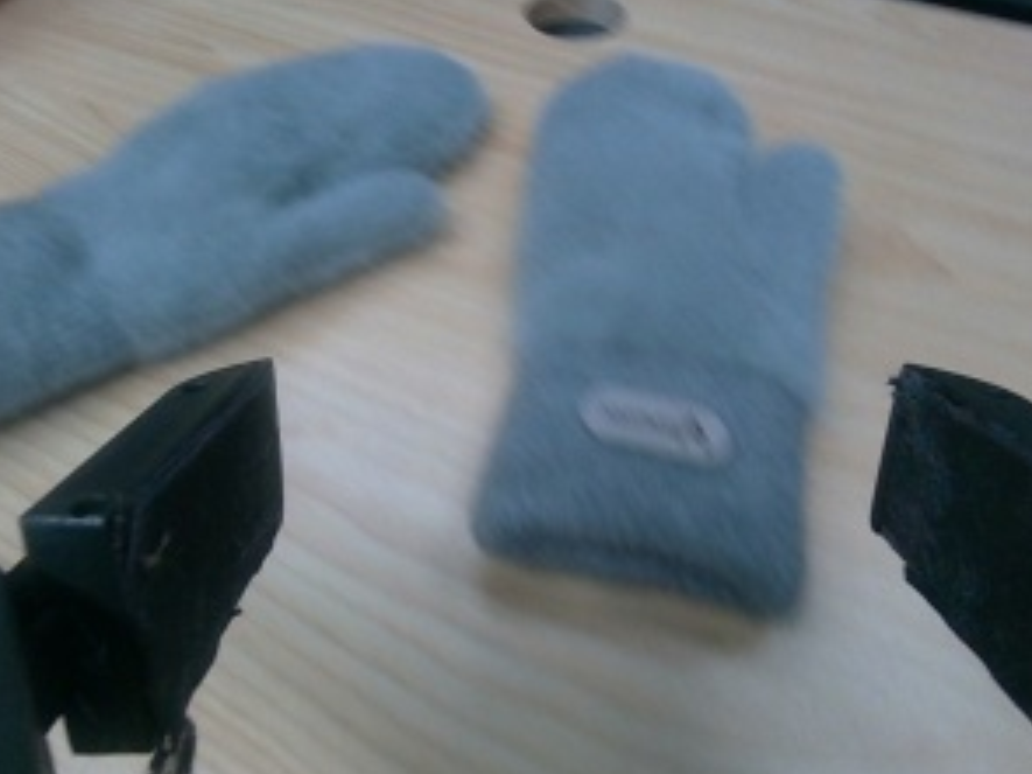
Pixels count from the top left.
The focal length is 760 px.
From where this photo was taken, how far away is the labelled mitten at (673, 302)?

The depth is 22.0 cm.

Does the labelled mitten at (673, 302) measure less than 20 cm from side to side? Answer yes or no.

Yes

